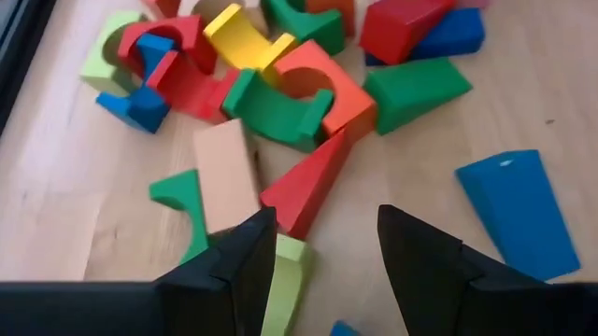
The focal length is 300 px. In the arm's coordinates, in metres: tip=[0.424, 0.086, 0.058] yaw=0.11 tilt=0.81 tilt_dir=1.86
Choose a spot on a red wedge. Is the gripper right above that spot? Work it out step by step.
Red wedge: pixel (308, 182)
Going straight down, the gripper lands at: (341, 253)
Offset right in the picture ≈ -0.013 m
Offset up in the picture ≈ 0.031 m
Picture right, in the arm's axes = (cos(yaw), sin(yaw)) = (cos(0.11), sin(0.11)) = (0.994, 0.110)
Picture up, in the arm's axes = (-sin(yaw), cos(yaw)) = (-0.110, 0.994)
Move = offset right × picture right + offset up × picture up = -0.013 × (0.994, 0.110) + 0.031 × (-0.110, 0.994) = (-0.016, 0.029) m
Goal = tip + move = (0.424, 0.086) + (-0.016, 0.029) = (0.408, 0.115) m
Distance to move = √((-0.016)² + 0.029²) = 0.033 m
Lined up (within 0.02 m)? 0.033 ≥ 0.02, so no
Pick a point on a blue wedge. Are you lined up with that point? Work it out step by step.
Blue wedge: pixel (519, 215)
Going straight down, the gripper lands at: (341, 253)
Offset right in the picture ≈ 0.085 m
Offset up in the picture ≈ 0.012 m
Picture right, in the arm's axes = (cos(yaw), sin(yaw)) = (cos(0.11), sin(0.11)) = (0.994, 0.110)
Picture up, in the arm's axes = (-sin(yaw), cos(yaw)) = (-0.110, 0.994)
Move = offset right × picture right + offset up × picture up = 0.085 × (0.994, 0.110) + 0.012 × (-0.110, 0.994) = (0.083, 0.021) m
Goal = tip + move = (0.424, 0.086) + (0.083, 0.021) = (0.507, 0.107) m
Distance to move = √(0.083² + 0.021²) = 0.086 m
Lined up (within 0.02 m)? 0.086 ≥ 0.02, so no
